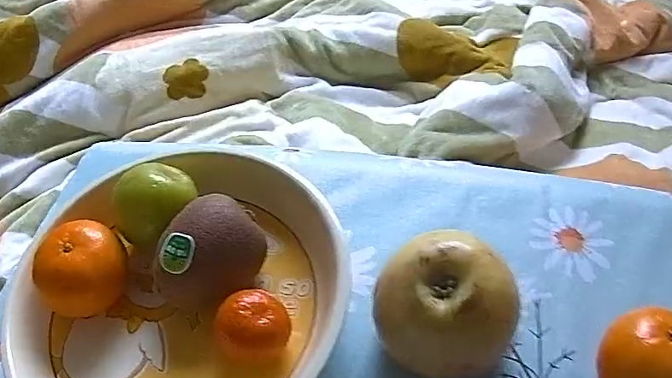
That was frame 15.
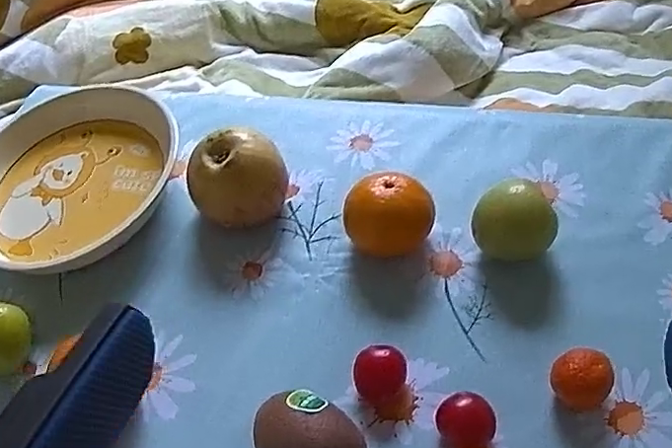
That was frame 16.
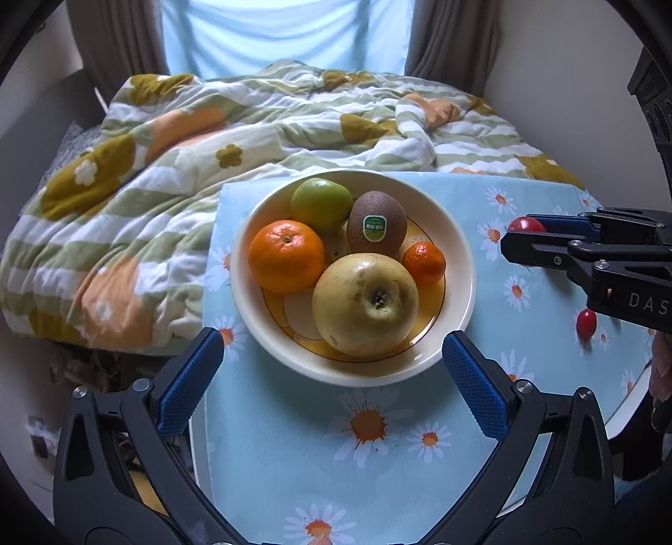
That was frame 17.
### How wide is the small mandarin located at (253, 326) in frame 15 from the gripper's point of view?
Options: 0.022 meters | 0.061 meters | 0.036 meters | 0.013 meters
0.036 meters

